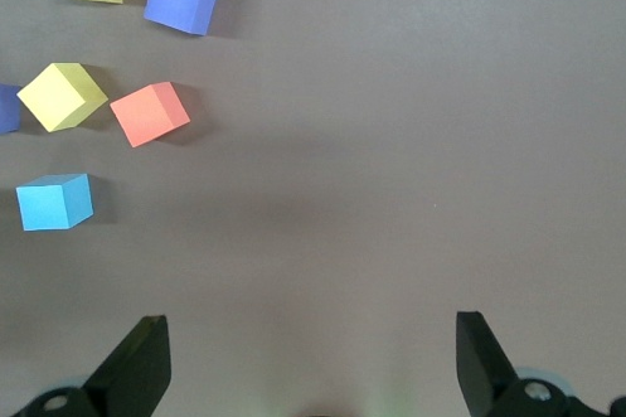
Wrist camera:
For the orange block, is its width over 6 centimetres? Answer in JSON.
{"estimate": true}
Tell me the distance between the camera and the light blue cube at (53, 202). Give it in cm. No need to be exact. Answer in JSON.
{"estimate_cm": 61}
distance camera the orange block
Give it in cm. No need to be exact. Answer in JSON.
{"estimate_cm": 59}
